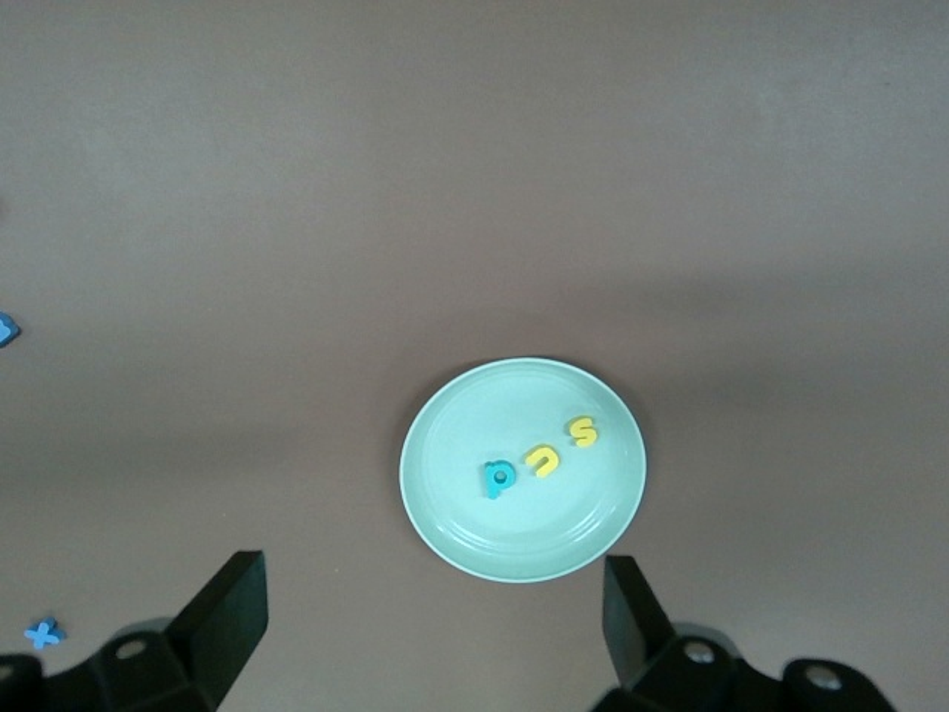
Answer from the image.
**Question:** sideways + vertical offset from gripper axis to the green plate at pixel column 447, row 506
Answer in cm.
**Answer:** To center the green plate at pixel column 447, row 506 on the tool axis, the gripper moves 1.3 centimetres to the left and 10.2 centimetres down.

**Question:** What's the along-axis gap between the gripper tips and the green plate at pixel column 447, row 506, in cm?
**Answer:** The green plate at pixel column 447, row 506 lies ahead of the gripper tips, along the gripper axis, by 31.1 centimetres.

